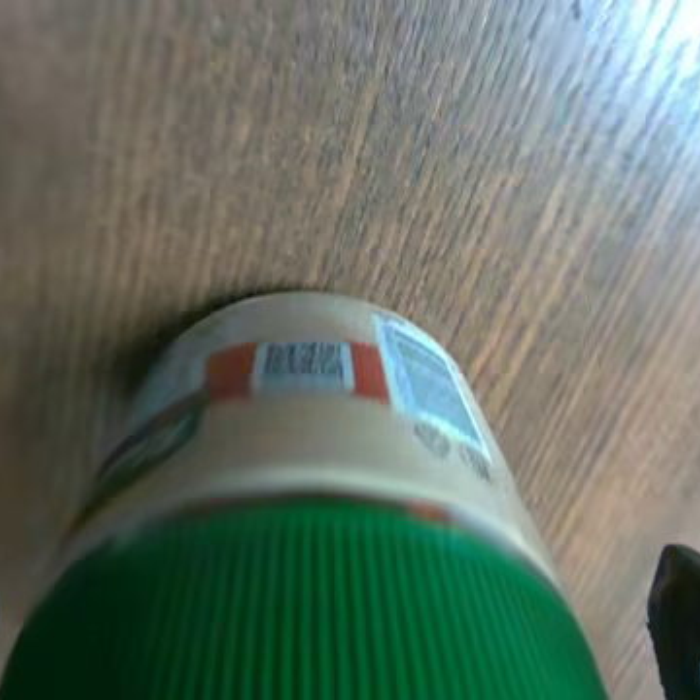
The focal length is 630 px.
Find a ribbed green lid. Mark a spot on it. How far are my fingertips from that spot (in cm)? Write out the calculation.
Where the fingertips would meet: at (327, 579), depth ≈ 9.5 cm
Ribbed green lid: at (315, 599), depth ≈ 5.0 cm
Ahead = object depth - fingertip depth = 5.0 - 9.5 = -4.5 cm
Right of the fingertips ≈ -0.1 cm
Down from the fingertips ≈ -1.5 cm
Straight-line distance = √(ahead² + right² + down²) = √((-4.5)² + (-0.1)² + (-1.5)²) = 4.7 cm
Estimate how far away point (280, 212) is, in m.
0.108
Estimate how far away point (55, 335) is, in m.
0.117
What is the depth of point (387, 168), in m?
0.106
